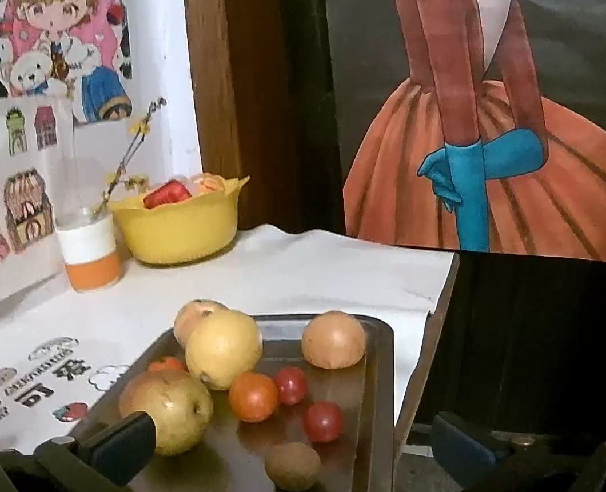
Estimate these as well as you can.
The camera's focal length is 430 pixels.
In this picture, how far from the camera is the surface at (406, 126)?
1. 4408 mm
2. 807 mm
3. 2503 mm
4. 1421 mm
2
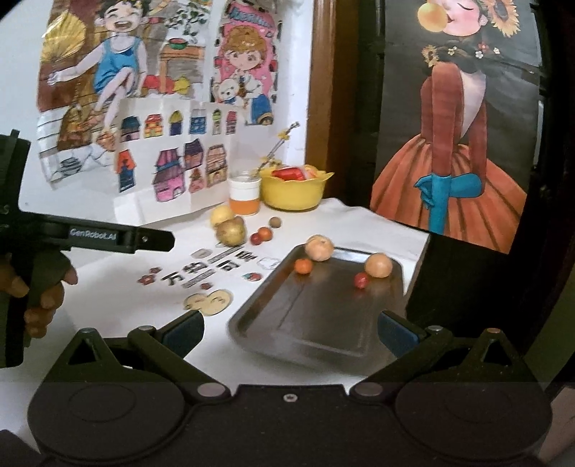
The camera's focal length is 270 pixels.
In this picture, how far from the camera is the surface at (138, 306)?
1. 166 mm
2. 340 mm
2
